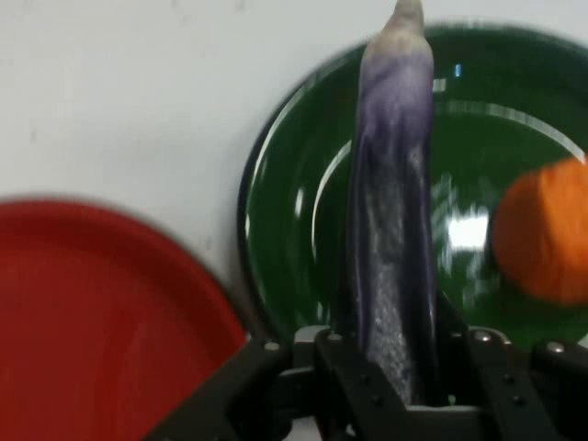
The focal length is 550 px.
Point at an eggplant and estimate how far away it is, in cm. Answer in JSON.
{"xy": [394, 211], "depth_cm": 17.1}
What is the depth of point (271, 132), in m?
0.274
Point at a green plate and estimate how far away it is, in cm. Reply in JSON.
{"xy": [294, 221], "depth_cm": 28.8}
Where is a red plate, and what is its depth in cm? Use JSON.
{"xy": [91, 321], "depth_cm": 28.2}
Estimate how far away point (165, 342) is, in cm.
27.2
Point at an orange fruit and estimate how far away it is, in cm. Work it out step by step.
Position in the image: (542, 231)
Edge pixels: (539, 169), (539, 298)
Apparent size = 298 - 169 = 129 px
True size ≈ 6.0 cm
Distance from the camera = focal length * true size / apparent size = 550 * 6.0 / 129 = 25.6 cm
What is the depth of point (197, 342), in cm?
26.5
